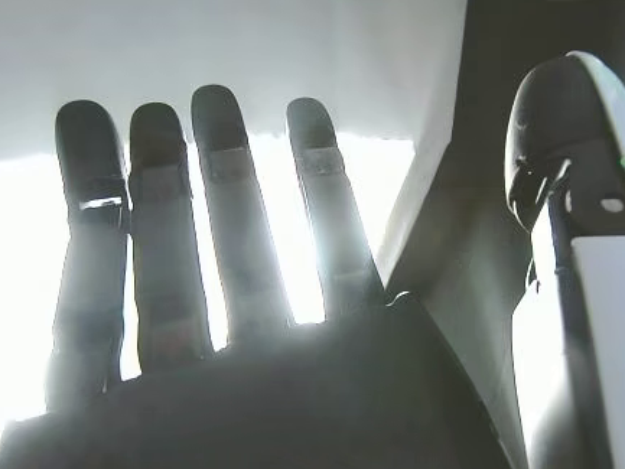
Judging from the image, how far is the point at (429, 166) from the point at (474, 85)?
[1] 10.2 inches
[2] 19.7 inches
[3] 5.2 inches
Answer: 3
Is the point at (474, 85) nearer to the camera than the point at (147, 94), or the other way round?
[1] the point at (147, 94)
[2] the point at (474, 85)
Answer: 1
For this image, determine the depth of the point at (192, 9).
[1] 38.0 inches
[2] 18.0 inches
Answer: 2
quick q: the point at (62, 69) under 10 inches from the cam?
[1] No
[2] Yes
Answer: 1
